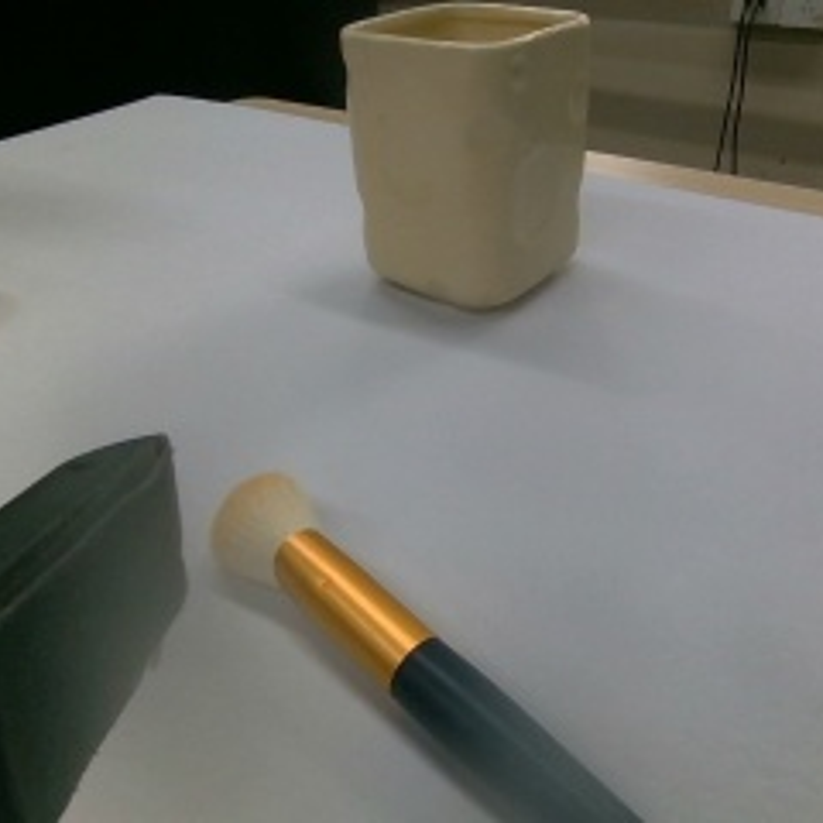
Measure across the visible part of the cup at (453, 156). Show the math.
Physical size ≈ 9.7 cm
Edges: (354, 156), (584, 156)
Size in pixels = 584 − 354 = 230 px
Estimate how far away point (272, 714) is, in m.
0.174
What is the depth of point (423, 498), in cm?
23.1
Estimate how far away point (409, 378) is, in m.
0.284
